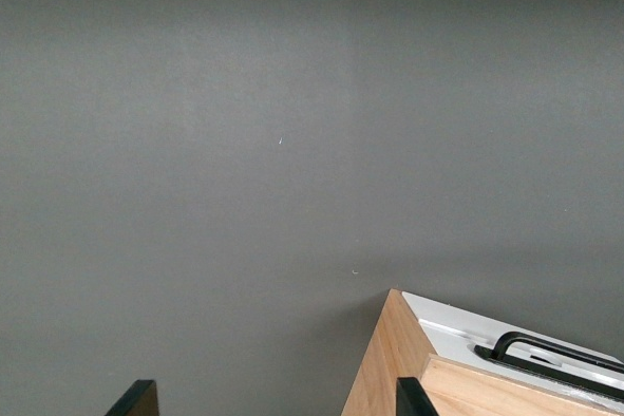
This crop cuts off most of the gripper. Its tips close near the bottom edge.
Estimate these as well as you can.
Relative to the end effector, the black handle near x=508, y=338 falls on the right.
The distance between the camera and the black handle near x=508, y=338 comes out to 16.6 inches.
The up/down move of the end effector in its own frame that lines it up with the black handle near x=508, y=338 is 2.0 inches down.
